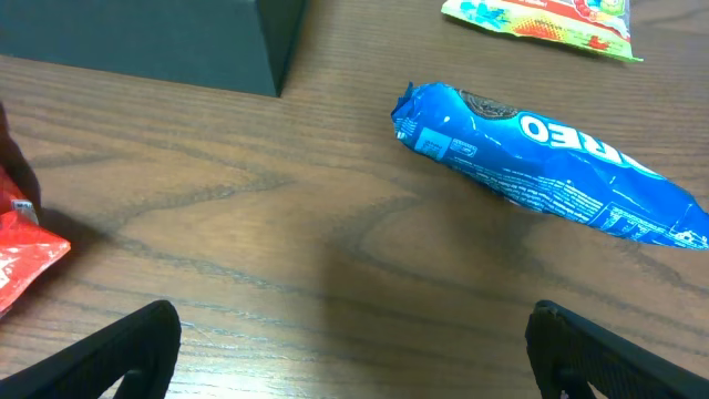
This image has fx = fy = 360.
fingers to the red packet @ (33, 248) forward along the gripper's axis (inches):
2.8
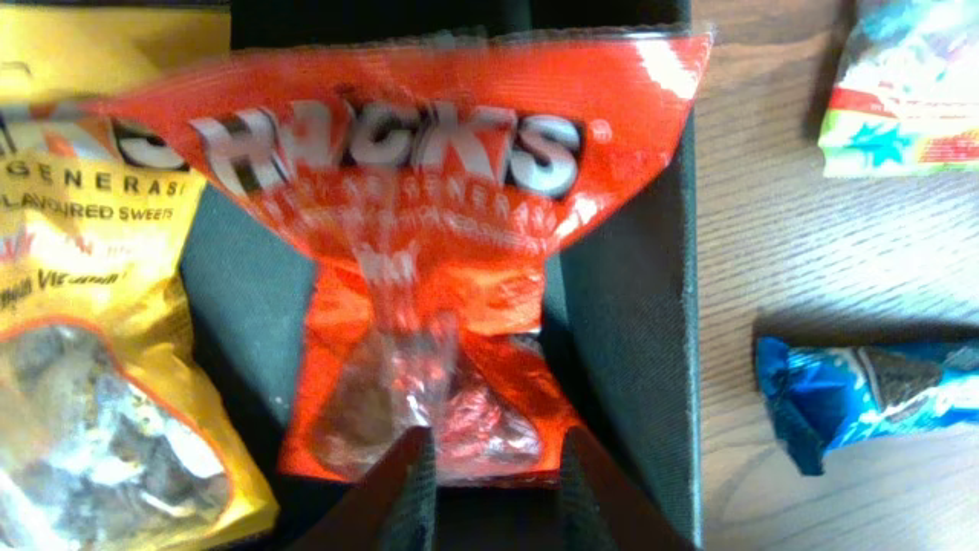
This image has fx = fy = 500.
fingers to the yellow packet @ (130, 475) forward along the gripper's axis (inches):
0.5
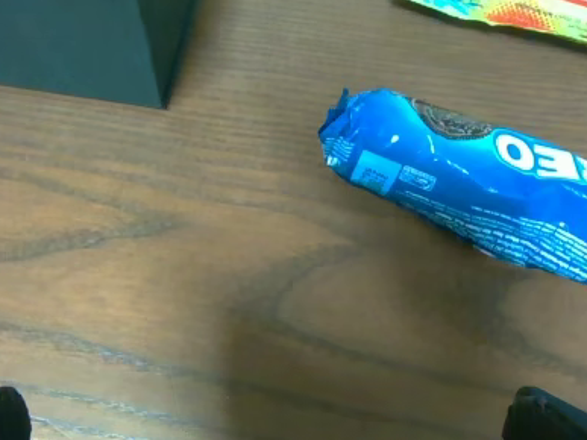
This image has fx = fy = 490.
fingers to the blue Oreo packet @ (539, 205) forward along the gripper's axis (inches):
4.3
